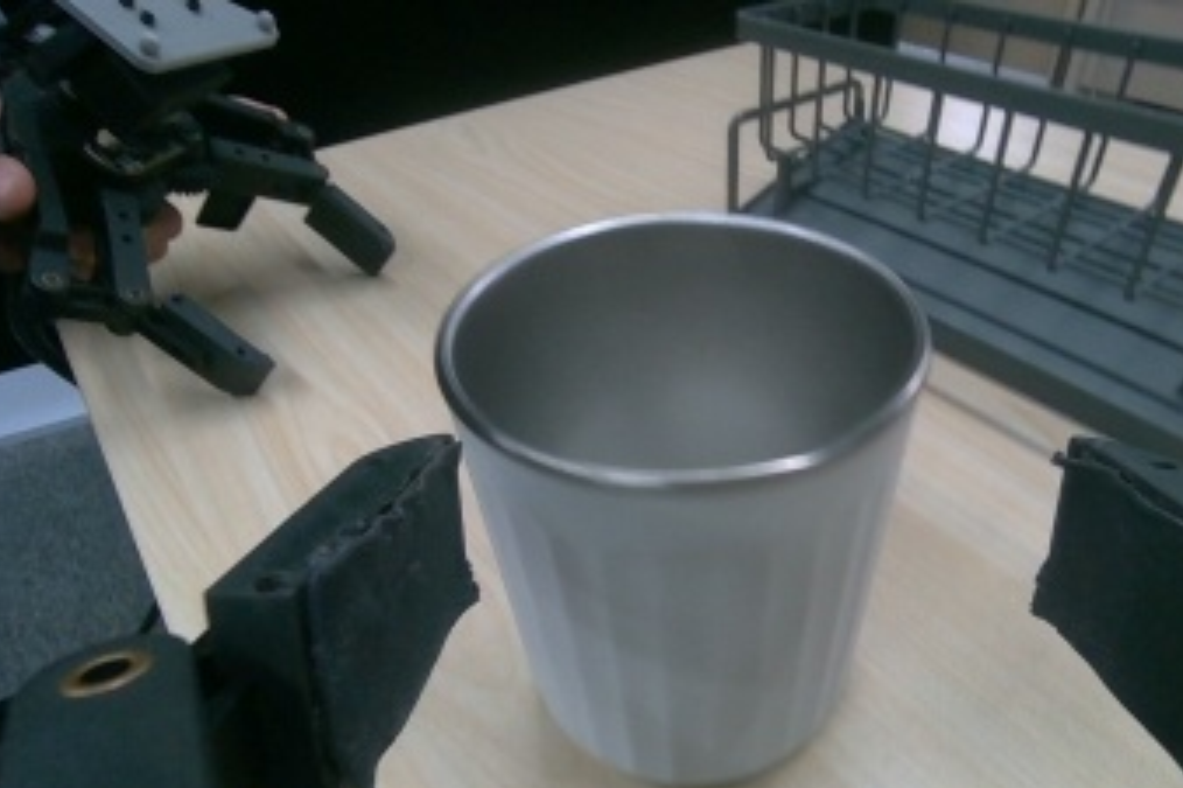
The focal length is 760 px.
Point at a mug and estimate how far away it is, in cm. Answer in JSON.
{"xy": [687, 474], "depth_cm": 10.6}
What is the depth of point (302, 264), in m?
0.369
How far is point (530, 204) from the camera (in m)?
0.417
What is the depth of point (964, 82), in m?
0.247
